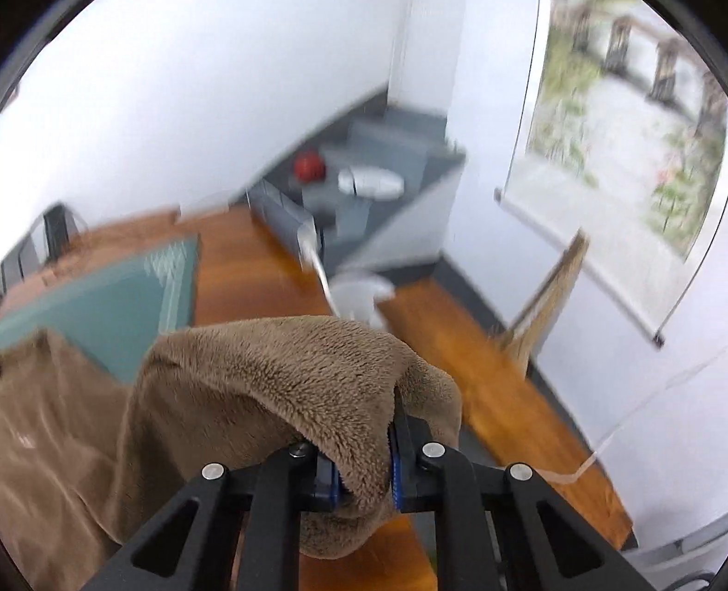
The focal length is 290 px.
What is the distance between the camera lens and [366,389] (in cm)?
8.7

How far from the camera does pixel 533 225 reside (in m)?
0.880

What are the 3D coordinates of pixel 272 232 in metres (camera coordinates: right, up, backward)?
(-0.161, 0.114, -0.480)

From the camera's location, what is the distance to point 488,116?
928 millimetres

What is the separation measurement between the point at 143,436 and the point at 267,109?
74.08 inches

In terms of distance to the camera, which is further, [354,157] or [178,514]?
[354,157]

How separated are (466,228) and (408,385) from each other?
50.01 inches

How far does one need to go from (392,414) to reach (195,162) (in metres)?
1.945

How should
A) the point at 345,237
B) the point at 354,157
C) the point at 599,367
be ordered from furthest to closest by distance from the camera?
1. the point at 354,157
2. the point at 345,237
3. the point at 599,367

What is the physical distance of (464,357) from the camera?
689 millimetres

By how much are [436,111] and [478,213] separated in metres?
0.801

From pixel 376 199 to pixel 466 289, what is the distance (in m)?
0.591

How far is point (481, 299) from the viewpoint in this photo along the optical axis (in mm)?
1235

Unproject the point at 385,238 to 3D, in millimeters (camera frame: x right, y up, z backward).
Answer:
(99, 269, -1315)

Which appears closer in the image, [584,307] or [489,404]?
[489,404]

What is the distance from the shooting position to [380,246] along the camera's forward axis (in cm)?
133.5

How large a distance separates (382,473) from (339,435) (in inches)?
0.69

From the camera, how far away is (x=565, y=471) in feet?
1.388

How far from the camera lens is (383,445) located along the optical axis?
0.247ft

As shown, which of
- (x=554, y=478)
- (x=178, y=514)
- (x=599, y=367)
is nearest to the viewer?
(x=178, y=514)

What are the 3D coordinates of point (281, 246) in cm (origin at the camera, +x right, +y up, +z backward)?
(-13.8, 8.4, -46.3)

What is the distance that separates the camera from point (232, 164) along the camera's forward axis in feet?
5.125
